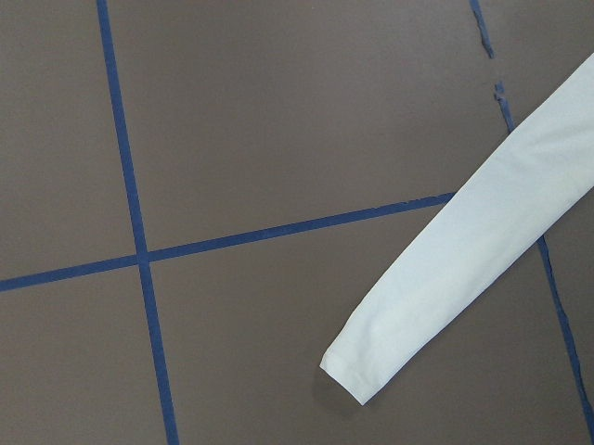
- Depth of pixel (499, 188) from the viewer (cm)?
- 45.2cm from the camera.
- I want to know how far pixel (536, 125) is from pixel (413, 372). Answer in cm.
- Close to 29.7cm.
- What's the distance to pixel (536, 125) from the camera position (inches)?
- Depth: 18.5in.
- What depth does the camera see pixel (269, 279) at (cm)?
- I'd estimate 41.8cm.
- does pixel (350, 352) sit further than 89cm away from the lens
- No
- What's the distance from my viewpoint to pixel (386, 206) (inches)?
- That's 17.4in.
